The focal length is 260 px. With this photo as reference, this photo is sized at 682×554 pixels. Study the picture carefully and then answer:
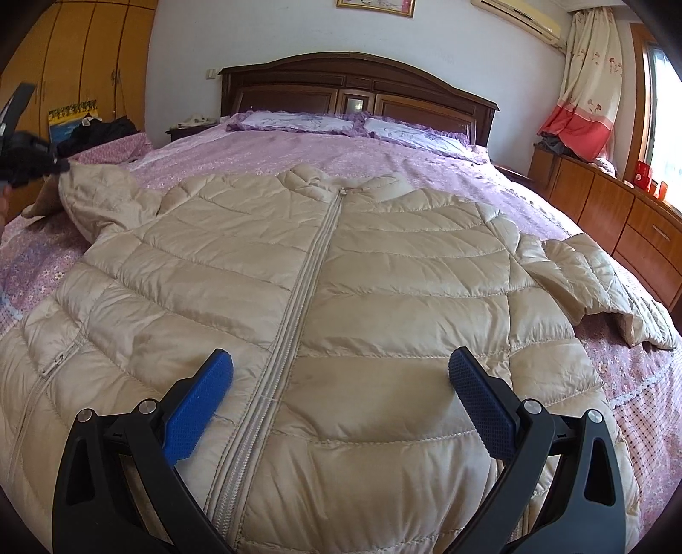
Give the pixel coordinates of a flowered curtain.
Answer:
(592,85)

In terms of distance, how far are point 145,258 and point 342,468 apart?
195mm

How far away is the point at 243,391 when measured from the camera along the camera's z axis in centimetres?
10.9

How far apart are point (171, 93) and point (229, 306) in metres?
2.502

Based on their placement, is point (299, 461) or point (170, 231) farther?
point (170, 231)

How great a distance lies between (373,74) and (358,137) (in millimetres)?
848

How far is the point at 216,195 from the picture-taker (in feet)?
0.913

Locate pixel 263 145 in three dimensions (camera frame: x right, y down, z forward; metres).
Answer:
(-0.237, -0.418, 0.728)

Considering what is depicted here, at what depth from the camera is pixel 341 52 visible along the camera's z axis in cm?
133.9

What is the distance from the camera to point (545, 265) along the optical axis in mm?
197

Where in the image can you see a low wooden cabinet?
(617,222)

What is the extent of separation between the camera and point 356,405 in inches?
4.20

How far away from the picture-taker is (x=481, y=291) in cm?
17.6

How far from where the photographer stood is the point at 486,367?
13.2 centimetres

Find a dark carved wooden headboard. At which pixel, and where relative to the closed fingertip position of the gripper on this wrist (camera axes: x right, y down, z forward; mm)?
(353, 85), offset (102, -1387, 1356)

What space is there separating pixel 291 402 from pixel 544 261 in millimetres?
260

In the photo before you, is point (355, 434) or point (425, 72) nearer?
point (355, 434)

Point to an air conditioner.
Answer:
(519, 15)

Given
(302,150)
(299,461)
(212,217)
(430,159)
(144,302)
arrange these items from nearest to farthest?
(299,461) → (144,302) → (212,217) → (302,150) → (430,159)

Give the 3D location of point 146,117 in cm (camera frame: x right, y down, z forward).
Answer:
(-176.5, -148.3, 158.7)

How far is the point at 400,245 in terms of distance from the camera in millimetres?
220
